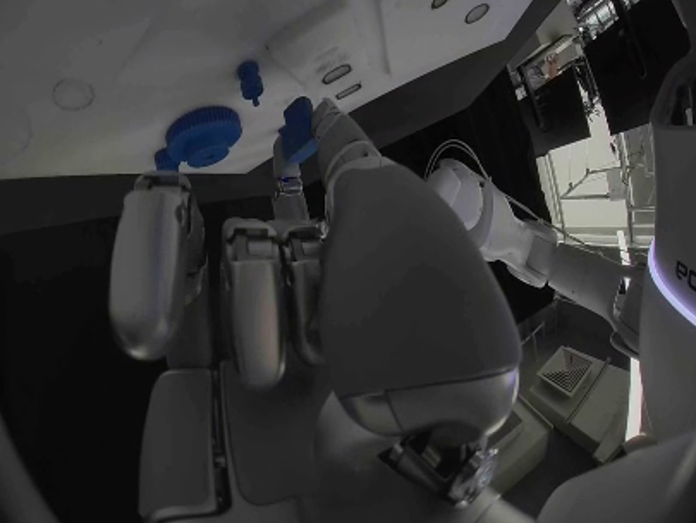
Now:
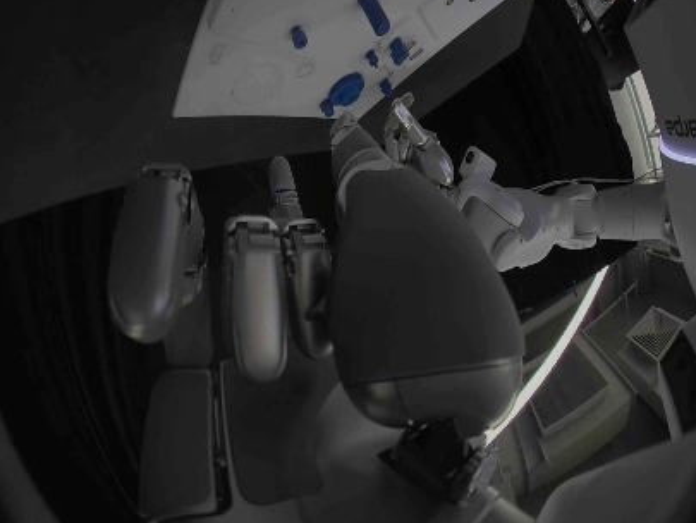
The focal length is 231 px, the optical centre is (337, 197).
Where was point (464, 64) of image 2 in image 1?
[408, 116]
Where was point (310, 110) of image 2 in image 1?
[139, 165]
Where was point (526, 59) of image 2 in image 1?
[459, 116]
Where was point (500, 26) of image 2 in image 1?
[467, 79]
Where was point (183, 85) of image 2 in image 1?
out of view
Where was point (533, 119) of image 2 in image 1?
hidden
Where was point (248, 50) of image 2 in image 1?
out of view
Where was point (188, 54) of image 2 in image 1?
out of view
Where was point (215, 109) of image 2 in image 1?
out of view
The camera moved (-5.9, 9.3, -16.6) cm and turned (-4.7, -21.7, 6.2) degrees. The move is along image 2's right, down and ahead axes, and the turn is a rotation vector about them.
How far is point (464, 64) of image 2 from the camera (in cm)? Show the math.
In image 1: (408, 116)
Lens distortion: too large to triangulate
Depth by eye ≈ 50.0 cm
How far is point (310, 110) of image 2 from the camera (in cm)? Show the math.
In image 1: (139, 165)
Lens distortion: too large to triangulate
Depth by eye ≈ 37.2 cm
